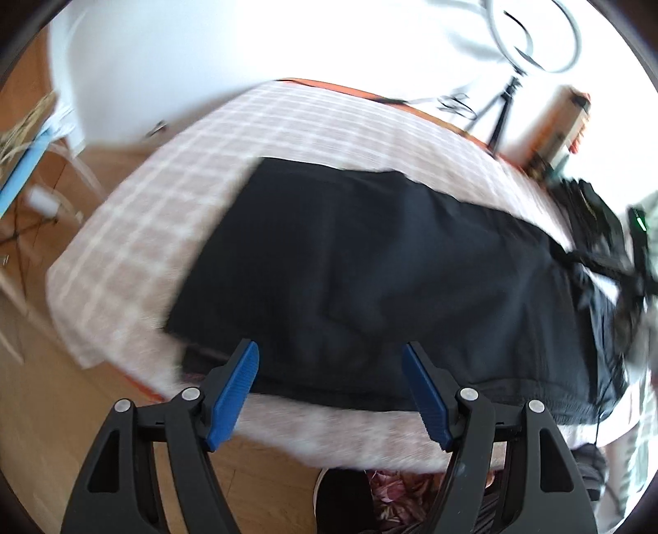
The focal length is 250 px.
Find the distance between the black cloth pants seen at (370, 267) and the spot at (320, 245).
Options: 0.018 meters | 0.013 meters | 0.038 meters | 0.027 meters
Answer: 0.038 meters
What's the distance to the black cloth pants seen at (370, 267) from the camera position?
Options: 0.174 meters | 0.344 meters | 0.679 meters
Answer: 0.174 meters
Find the depth of the spot at (404, 311).
Options: 0.094 meters | 0.054 meters | 0.163 meters
Answer: 0.163 meters
